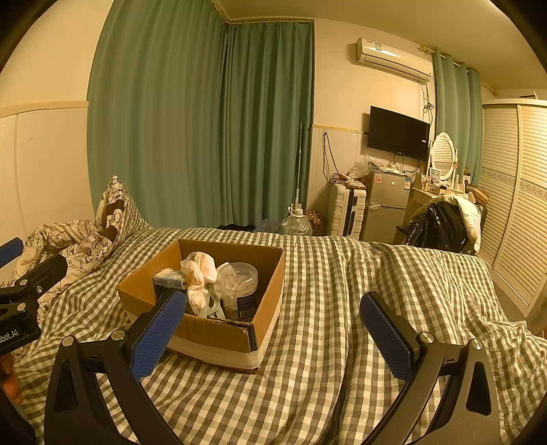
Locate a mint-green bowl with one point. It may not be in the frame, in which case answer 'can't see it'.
can't see it
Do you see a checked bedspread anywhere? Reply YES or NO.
YES
